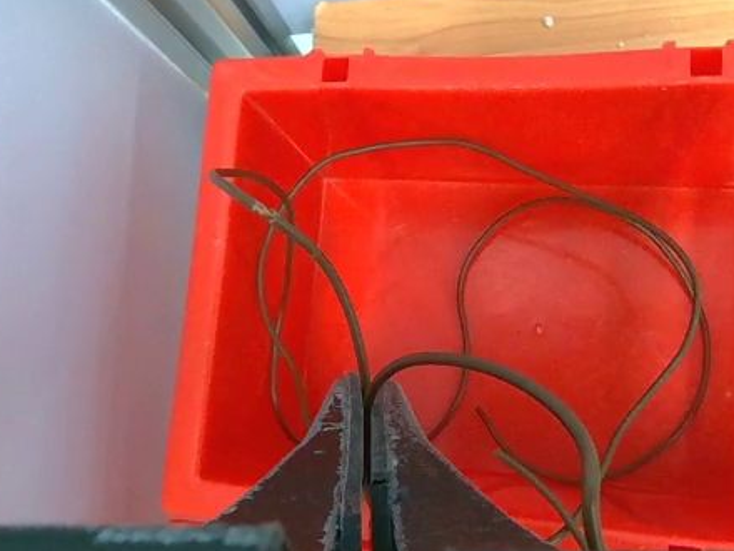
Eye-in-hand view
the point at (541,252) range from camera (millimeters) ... 246
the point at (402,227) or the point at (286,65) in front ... point at (286,65)
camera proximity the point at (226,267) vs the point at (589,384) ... point at (226,267)
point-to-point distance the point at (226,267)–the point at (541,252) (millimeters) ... 110
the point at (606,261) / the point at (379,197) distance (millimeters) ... 82
